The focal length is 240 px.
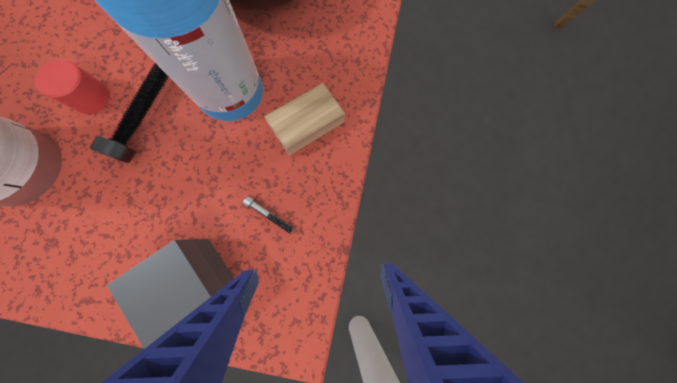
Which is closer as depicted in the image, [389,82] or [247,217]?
[247,217]

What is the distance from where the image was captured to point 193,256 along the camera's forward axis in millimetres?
141

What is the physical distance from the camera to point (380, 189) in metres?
1.120

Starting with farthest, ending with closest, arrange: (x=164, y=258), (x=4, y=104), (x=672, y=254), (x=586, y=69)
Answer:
(x=586, y=69) → (x=672, y=254) → (x=4, y=104) → (x=164, y=258)

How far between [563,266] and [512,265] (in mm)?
249

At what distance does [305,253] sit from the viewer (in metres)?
0.177

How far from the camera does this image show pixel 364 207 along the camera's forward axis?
3.609 feet

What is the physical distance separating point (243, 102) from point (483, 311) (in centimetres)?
128.3

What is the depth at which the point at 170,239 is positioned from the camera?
0.172m

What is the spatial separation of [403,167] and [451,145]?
27.9 cm

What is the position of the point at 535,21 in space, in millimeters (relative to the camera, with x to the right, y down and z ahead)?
(1134, -982, 1356)

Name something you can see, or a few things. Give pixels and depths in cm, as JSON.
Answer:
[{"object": "block", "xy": [168, 286], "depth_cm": 13.0}, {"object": "bolt", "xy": [267, 214], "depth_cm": 17.3}, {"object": "bottle", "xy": [195, 50], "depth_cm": 12.1}, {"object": "cylinder", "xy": [72, 86], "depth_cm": 16.3}]

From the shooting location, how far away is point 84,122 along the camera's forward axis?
0.602ft

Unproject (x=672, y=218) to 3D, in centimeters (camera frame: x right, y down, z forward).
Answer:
(169.1, 13.5, 119.1)

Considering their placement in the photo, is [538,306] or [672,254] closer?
[538,306]

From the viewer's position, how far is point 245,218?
0.586ft

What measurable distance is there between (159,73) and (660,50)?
8.074 ft

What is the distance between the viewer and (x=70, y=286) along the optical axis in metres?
0.163
